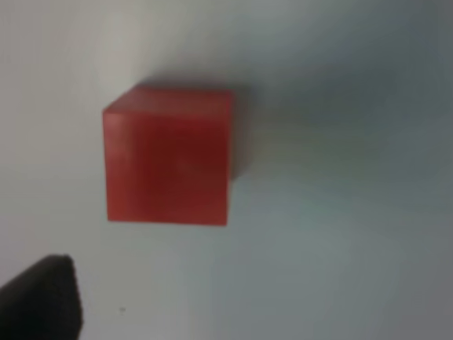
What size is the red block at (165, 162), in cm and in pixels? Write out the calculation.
True size ~ 4.6 cm
Endpoints: (163, 221), (168, 89)
Size in the image = sqrt((168 - 163)**2 + (221 - 89)**2) = 132 px
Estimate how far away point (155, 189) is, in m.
0.147
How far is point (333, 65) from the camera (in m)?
0.162
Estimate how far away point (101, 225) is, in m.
0.184
